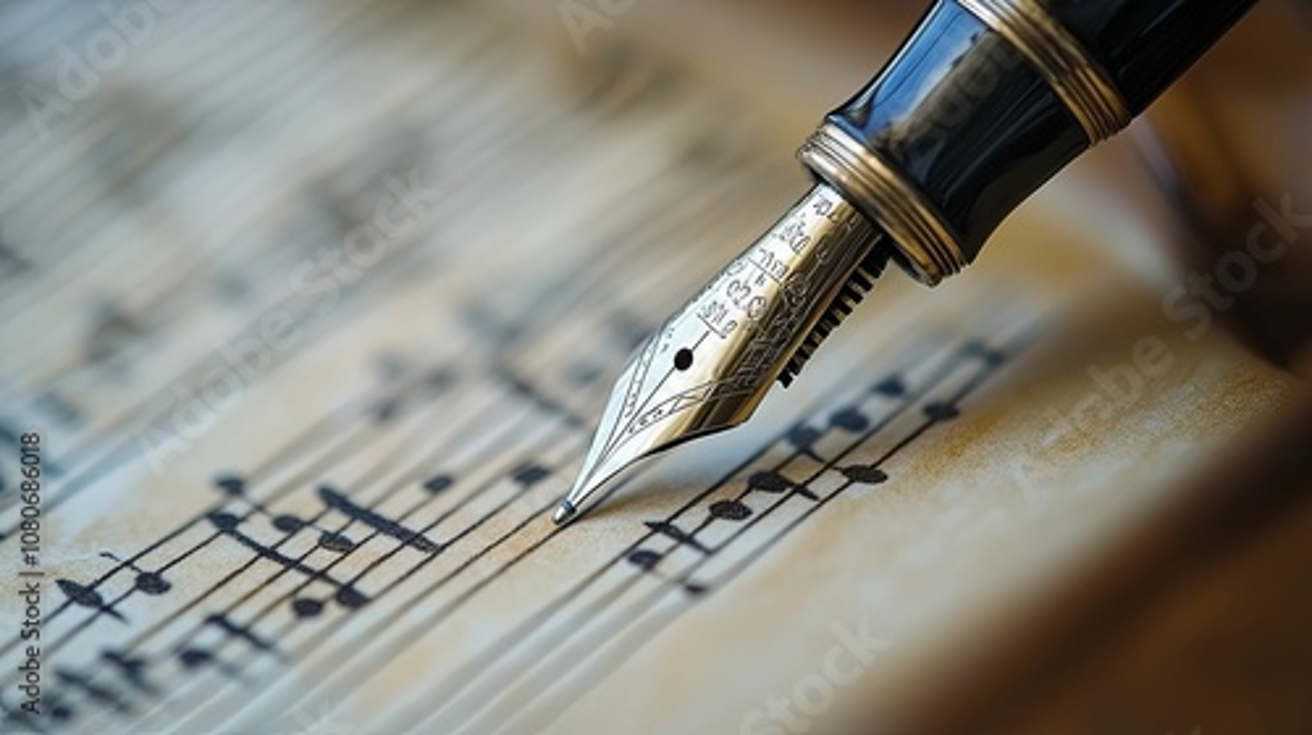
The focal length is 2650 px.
Q1. How long is the pen nib at (x=730, y=339) at its longest point in m? Roughly is fine. Digits only.
A1. 0.02

Q2. From the camera, how far is the pen nib at (x=730, y=339) in m? Roughly is fine. Digits only.
A2. 0.14

